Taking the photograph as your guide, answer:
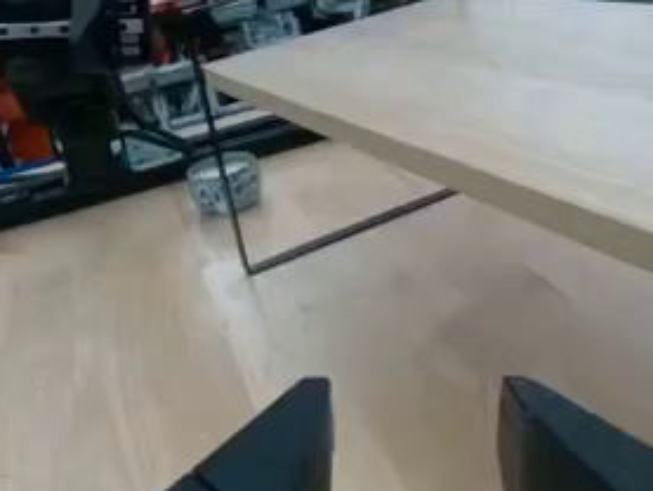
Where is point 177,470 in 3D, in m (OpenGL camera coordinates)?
(-0.071, -0.108, -0.362)

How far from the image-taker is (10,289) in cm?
59.8

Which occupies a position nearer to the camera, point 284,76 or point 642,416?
point 642,416

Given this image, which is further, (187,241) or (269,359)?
(187,241)

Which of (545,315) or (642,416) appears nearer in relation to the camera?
(642,416)

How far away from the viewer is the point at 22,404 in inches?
17.37

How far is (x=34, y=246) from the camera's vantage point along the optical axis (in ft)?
2.201

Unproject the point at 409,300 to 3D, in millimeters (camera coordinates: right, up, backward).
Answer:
(50, -34, -463)

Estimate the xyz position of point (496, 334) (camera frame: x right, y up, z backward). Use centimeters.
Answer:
(9.3, -4.9, -41.3)

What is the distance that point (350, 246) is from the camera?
54.8 centimetres

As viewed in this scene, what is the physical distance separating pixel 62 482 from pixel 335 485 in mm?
139

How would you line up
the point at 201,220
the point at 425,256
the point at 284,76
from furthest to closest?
the point at 201,220 > the point at 425,256 > the point at 284,76

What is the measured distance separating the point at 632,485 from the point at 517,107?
0.234 metres

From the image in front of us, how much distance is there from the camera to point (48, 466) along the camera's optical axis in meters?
0.383

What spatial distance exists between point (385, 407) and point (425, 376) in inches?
1.22

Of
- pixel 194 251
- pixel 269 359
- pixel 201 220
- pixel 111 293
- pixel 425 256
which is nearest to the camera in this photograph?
pixel 269 359

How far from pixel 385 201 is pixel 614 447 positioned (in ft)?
1.754

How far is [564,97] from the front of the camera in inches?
11.25

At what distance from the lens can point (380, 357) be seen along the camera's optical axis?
416 millimetres

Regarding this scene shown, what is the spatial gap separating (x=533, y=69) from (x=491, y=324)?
0.153 m

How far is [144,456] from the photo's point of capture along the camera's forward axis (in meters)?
0.376

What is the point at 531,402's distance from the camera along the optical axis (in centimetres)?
9.3

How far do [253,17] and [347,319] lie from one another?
2.145 meters
